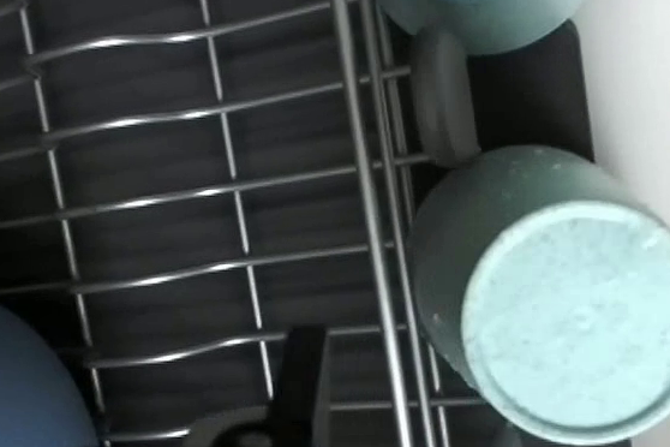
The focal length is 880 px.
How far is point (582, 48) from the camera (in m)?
0.34
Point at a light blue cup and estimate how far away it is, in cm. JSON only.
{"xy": [586, 322], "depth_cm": 19.1}
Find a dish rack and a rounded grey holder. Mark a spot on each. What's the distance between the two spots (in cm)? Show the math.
Dish rack: at (138, 77), depth: about 36.5 cm
Rounded grey holder: at (442, 99), depth: about 23.8 cm
Offset across the image: about 12.2 cm
Depth offset = 36.5 - 23.8 = 12.7 cm
Straight-line distance = sqrt(offset across the image^2 + depth offset^2) = sqrt(12.2^2 + 12.7^2) = 17.6 cm
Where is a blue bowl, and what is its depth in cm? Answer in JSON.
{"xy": [6, 388], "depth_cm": 31.6}
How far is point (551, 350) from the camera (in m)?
0.19
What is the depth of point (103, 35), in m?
0.37
